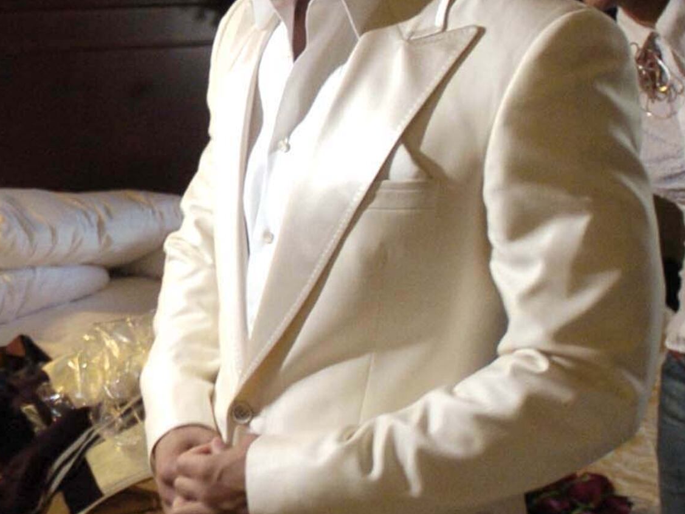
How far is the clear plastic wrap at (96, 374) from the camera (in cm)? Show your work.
Edge pixels: (103, 321), (103, 435)
Physical span ~ 18.6 cm
Span in pixels = 435 - 321 = 114 px
Focal length ~ 1310 px
Depth = focal length * physical span / span in pixels = 1310 * 18.6 / 114 = 213.7 cm
